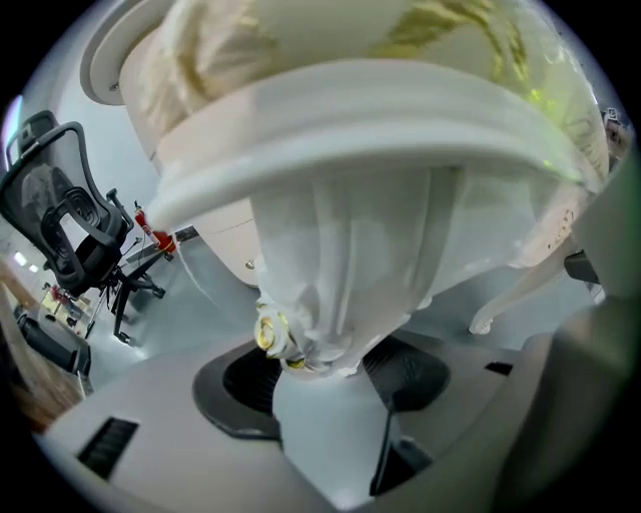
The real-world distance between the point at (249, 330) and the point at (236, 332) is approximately 2.0 inches.
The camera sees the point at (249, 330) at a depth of 15.8 inches.
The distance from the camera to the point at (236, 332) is 15.9 inches.
